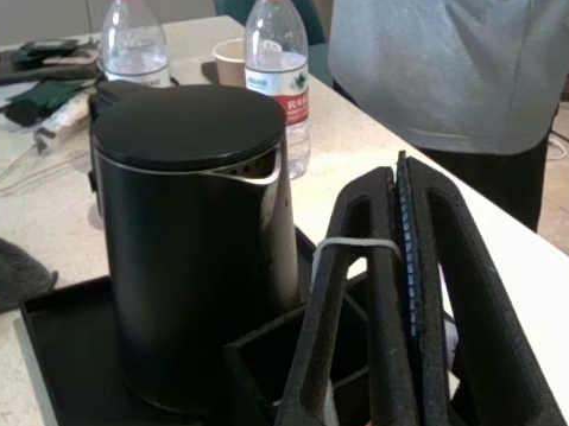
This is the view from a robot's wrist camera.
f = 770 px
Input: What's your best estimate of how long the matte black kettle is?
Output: around 0.187 metres
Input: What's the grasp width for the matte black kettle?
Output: around 0.118 metres
